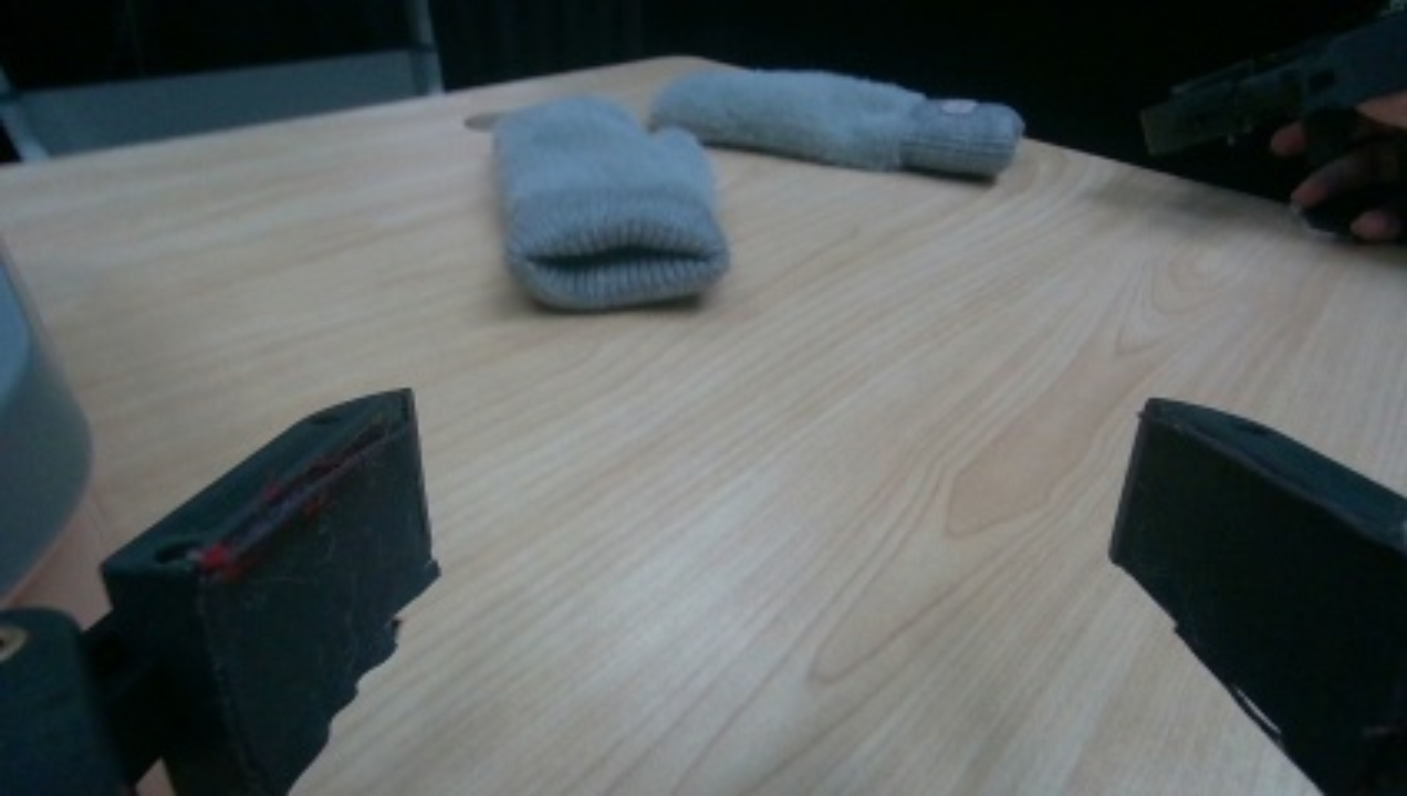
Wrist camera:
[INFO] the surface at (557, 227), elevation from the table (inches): 1.3
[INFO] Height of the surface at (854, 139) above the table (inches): 0.7
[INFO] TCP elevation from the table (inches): 2.5
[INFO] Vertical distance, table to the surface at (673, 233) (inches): 1.3
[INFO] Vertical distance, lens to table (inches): 5.3
